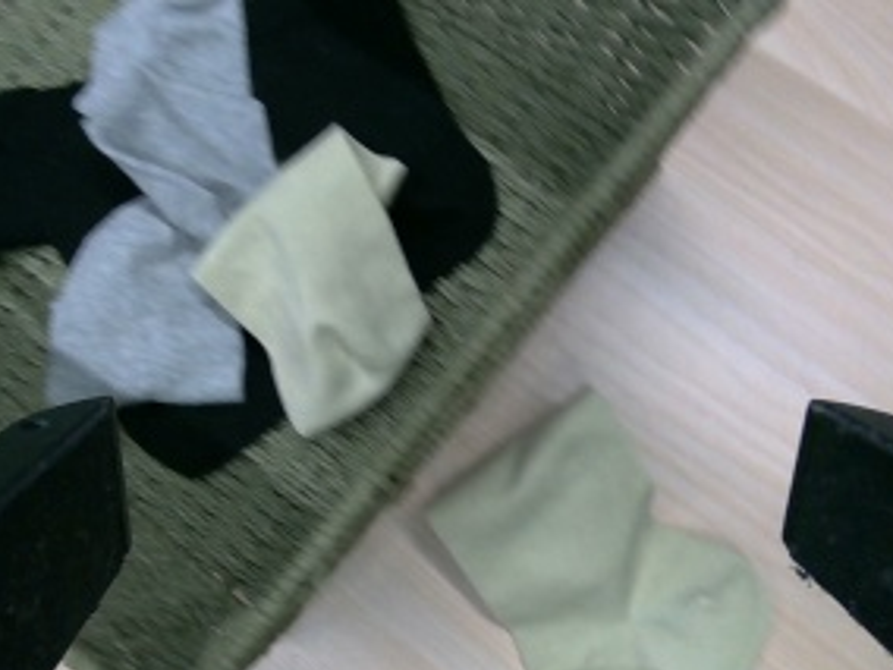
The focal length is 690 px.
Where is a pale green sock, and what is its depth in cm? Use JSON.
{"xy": [630, 605], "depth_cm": 26.4}
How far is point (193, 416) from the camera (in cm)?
27.8
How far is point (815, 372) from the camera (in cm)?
26.9
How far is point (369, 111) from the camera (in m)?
0.29
